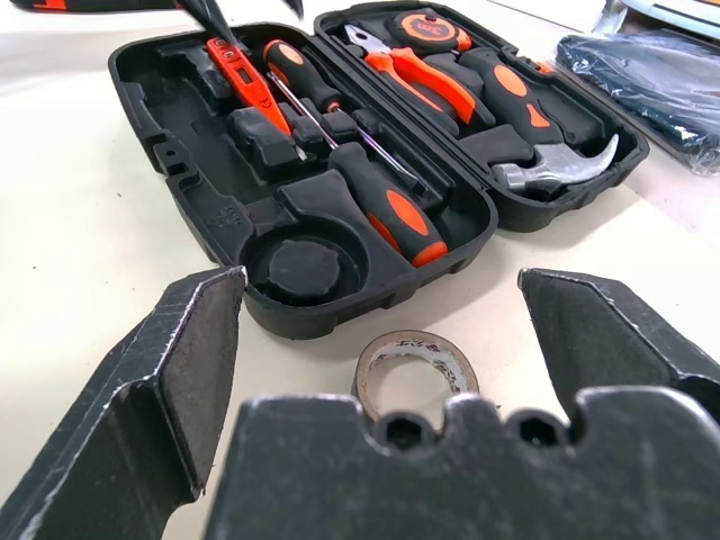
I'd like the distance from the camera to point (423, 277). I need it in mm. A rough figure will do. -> 194
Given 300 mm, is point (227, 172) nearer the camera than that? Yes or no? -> Yes.
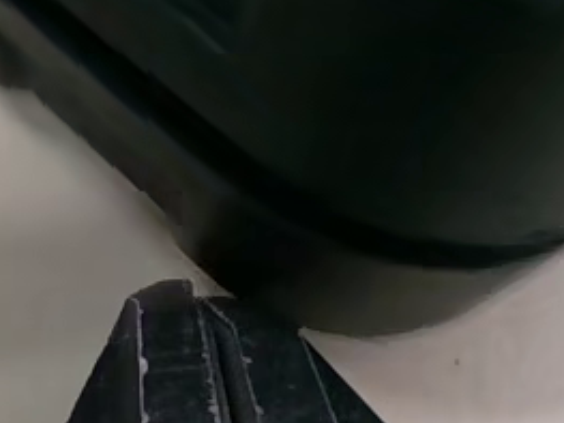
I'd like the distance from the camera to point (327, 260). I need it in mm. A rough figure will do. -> 89
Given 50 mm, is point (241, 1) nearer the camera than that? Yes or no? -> No.
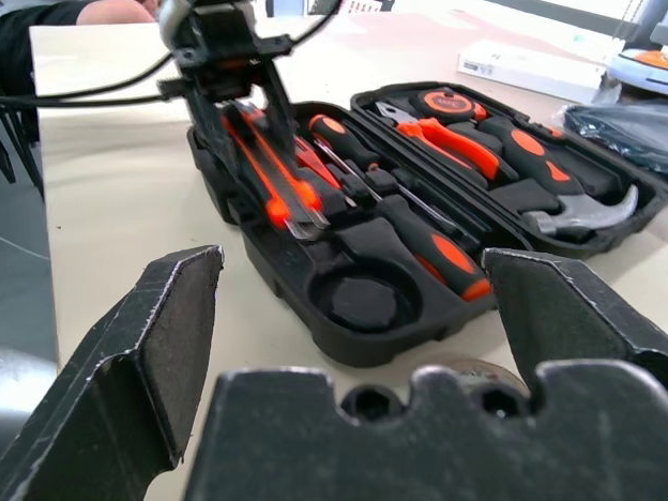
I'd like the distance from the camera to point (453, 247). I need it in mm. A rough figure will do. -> 232
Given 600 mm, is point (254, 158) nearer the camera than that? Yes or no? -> Yes.
